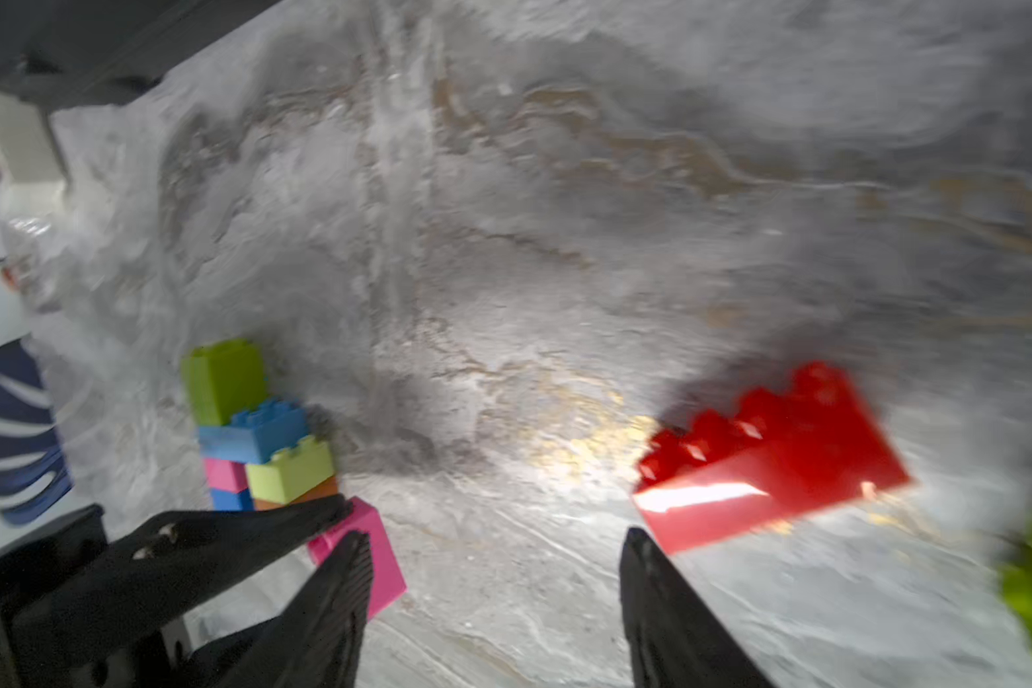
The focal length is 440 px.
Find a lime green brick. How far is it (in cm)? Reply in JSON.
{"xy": [223, 376], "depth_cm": 25.6}
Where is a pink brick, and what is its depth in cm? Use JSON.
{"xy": [228, 478], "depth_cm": 26.0}
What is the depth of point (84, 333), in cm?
42.2
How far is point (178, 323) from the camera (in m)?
0.324
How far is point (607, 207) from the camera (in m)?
0.153
